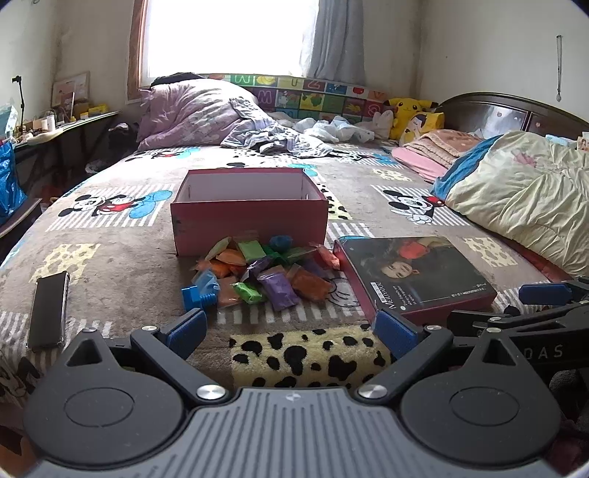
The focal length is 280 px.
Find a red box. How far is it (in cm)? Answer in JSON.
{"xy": [215, 204], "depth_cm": 43.9}
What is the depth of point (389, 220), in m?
0.69
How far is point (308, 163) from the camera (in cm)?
109.9
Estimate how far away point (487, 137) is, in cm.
116.0
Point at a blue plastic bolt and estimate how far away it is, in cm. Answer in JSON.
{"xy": [193, 299], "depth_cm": 34.8}
